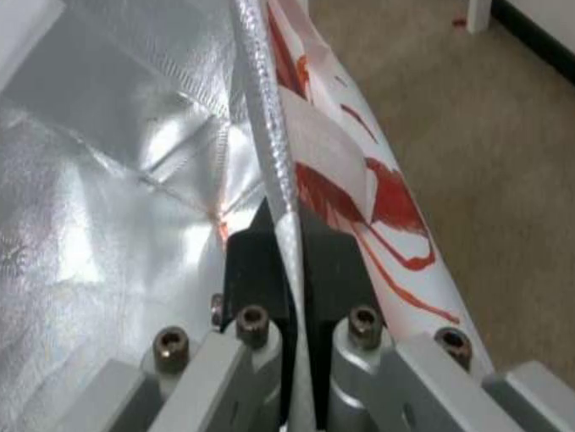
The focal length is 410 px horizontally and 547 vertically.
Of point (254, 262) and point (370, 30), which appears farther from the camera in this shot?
point (370, 30)

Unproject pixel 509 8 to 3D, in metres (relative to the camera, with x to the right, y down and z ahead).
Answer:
(0.597, -0.422, 1.156)

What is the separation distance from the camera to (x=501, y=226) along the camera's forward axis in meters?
0.89

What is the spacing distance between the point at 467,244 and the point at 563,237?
177 mm

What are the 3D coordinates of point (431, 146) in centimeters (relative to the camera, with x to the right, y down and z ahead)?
(34.4, -12.7, 102.5)

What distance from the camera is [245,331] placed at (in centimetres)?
9.3

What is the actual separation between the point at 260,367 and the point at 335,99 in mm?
132

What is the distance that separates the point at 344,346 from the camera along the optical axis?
0.305 feet

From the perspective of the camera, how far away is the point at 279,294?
0.10 meters

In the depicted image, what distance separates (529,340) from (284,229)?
2.634ft

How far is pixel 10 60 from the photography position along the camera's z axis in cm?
24.7

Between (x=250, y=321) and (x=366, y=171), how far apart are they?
10.4 centimetres

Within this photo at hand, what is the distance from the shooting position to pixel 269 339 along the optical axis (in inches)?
3.77

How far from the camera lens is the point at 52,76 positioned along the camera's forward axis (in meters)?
0.26

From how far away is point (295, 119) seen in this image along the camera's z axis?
0.16 meters

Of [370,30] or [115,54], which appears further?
[370,30]

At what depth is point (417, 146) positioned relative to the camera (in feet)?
3.38

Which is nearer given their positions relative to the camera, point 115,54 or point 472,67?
point 115,54

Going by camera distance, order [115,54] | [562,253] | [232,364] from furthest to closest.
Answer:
1. [562,253]
2. [115,54]
3. [232,364]

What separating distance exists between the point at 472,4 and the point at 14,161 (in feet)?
3.94

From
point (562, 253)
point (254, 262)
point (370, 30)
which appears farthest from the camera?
point (370, 30)

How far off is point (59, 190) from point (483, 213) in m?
0.86

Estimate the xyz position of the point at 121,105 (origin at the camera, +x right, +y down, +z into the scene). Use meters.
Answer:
(-0.115, -0.057, 0.271)
